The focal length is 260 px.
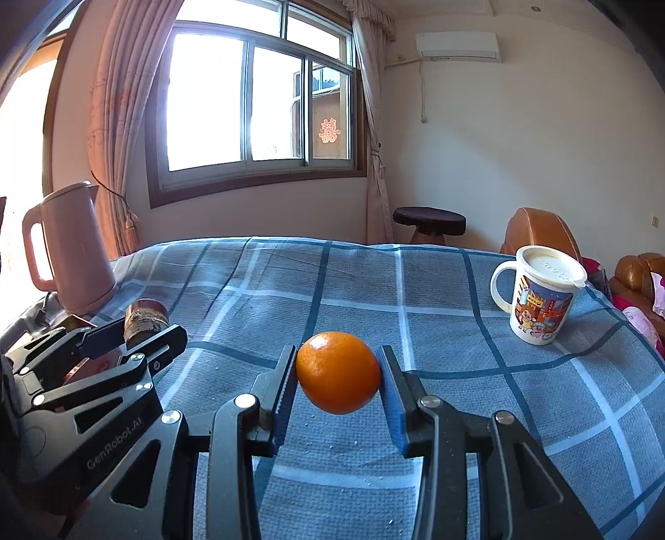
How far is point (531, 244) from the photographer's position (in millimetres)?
883

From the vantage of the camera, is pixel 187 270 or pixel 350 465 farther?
pixel 187 270

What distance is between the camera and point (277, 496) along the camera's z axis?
0.377 feet

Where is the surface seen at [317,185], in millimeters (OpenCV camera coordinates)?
(-129, -728, 1739)

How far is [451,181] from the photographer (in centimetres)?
200.1

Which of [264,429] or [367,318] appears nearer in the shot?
[264,429]

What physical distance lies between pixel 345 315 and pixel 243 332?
118mm

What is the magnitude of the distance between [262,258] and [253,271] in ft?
0.08

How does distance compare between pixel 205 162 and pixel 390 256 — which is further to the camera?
pixel 205 162

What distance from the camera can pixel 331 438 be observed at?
159 mm

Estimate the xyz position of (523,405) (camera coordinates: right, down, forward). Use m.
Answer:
(0.167, 0.106, 0.162)

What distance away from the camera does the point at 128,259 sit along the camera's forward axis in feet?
1.34

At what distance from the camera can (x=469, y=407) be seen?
17.1cm

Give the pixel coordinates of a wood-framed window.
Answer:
[258,112]

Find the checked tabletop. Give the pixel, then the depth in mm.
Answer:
(416, 291), 317 mm

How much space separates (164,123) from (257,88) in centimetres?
67.9

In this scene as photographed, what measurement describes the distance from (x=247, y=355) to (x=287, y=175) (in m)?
1.50

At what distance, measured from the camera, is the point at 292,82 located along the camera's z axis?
1.35 metres

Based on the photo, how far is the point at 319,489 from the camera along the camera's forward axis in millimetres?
121
